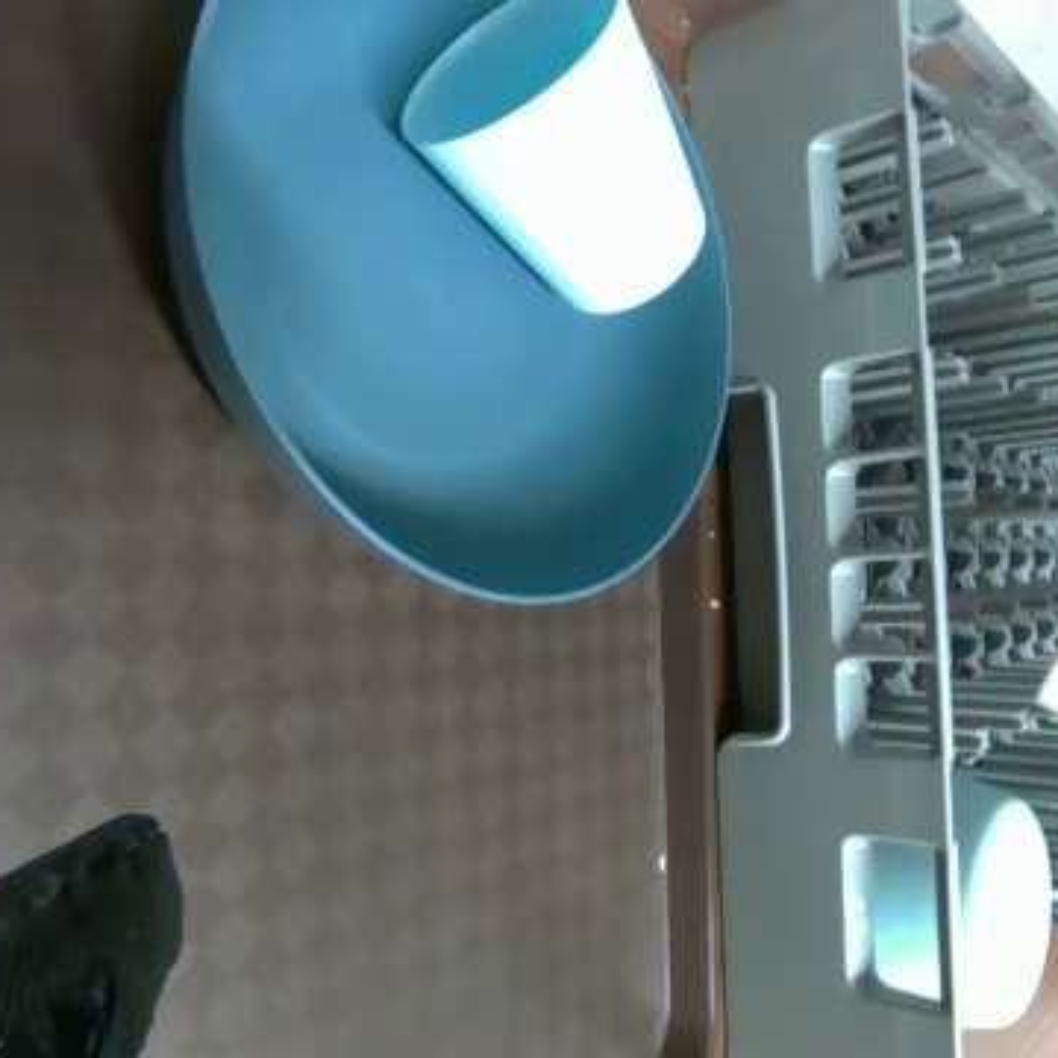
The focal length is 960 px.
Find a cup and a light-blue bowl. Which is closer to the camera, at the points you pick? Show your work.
Cup: at (539, 119), depth ≈ 26.9 cm
Light-blue bowl: at (492, 421), depth ≈ 32.1 cm
Compare the depths: 26.9 < 32.1
Closer: cup
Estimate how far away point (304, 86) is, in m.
0.271
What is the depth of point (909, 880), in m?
0.373
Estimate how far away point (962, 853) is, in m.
0.396
